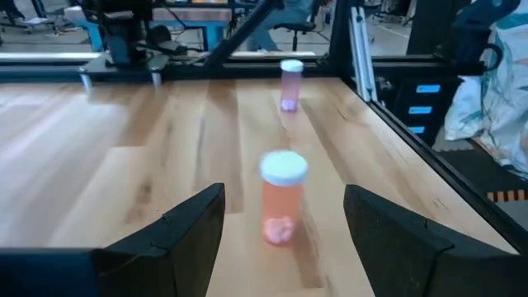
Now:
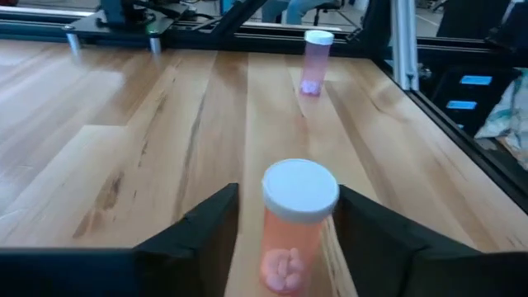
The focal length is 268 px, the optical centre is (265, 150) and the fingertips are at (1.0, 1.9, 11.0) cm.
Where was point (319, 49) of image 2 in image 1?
[293, 75]
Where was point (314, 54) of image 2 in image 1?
[290, 79]
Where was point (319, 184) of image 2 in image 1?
[297, 161]
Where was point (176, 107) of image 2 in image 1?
[181, 128]
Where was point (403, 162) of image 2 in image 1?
[363, 157]
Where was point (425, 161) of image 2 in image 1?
[380, 155]
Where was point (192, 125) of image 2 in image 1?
[197, 142]
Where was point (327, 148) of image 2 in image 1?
[306, 152]
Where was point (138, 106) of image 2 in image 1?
[150, 129]
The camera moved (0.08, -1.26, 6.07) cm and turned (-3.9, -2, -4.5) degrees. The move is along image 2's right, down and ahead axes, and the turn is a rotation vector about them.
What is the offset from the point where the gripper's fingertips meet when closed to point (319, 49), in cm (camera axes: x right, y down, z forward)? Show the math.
In image 1: (293, 75)
Lens distortion: small
Without the rotation = (293, 75) rotated by (3.9, 2, 4.5) degrees = (310, 57)
Disparity in x = 310 - 319 = -9 px, too small to triangulate
Depth ~ 25.7 cm
Right of the camera = (x - centre x) * depth / focal length = (319 - 265) * 25.7 / 268 = 5.2 cm
Down from the camera = (y - centre y) * depth / focal length = (49 - 150) * 25.7 / 268 = -9.7 cm
From the fingertips = (right, down, depth) - fingertips = (5.2, -9.7, 25.7) - (1.0, 1.9, 11.0) = (4.2, -11.6, 14.7) cm
Between the fingers? no
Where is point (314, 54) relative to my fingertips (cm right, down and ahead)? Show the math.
In image 1: (290, 79)
Lens distortion: small
Without the rotation = (290, 79) rotated by (3.9, 2, 4.5) degrees = (306, 61)
Disparity in x = 306 - 314 = -8 px, too small to triangulate
Depth ~ 26.2 cm
Right of the camera = (x - centre x) * depth / focal length = (314 - 265) * 26.2 / 268 = 4.8 cm
Down from the camera = (y - centre y) * depth / focal length = (54 - 150) * 26.2 / 268 = -9.4 cm
From the fingertips = (right, down, depth) - fingertips = (4.8, -9.4, 26.2) - (1.0, 1.9, 11.0) = (3.8, -11.3, 15.2) cm
Between the fingers? no
